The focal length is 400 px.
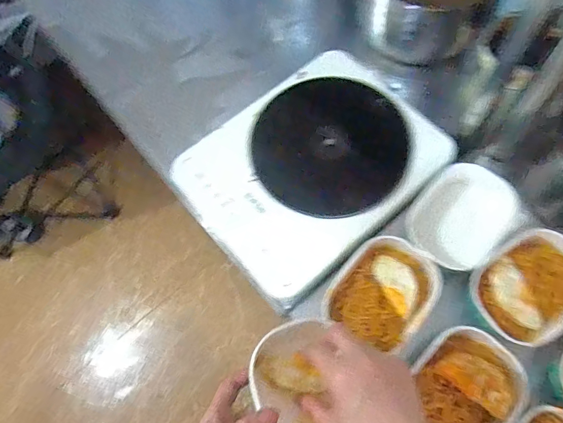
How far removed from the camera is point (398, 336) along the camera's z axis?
43.8 centimetres

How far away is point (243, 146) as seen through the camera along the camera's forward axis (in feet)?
1.77

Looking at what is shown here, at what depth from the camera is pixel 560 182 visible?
482mm

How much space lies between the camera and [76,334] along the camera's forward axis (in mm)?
1236

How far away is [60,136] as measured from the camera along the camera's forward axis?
4.408 ft

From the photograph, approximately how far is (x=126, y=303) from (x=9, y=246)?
452 millimetres

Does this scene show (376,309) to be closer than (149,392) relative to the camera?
Yes

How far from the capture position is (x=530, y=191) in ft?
1.68

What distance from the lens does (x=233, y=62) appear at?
0.70 meters

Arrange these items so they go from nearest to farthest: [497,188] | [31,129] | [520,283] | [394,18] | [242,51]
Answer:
[520,283], [497,188], [394,18], [242,51], [31,129]

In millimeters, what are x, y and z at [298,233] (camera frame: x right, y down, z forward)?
(22, 27, 499)

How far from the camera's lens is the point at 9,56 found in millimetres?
1146

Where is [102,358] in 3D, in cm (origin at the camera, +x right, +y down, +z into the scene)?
(-52.3, 43.0, 121.9)

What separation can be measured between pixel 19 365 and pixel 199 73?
1.04 m

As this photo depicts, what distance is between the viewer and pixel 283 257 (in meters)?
0.49

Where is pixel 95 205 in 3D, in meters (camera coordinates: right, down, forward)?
(-0.659, -0.023, 1.479)

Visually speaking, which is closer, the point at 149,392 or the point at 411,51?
the point at 411,51

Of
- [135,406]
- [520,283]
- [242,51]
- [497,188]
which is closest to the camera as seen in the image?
[520,283]

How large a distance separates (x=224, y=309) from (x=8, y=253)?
74.3cm

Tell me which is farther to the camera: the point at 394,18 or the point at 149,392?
the point at 149,392

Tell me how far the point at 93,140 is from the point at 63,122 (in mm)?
110

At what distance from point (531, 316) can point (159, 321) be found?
3.413 ft

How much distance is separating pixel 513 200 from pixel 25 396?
1.34m
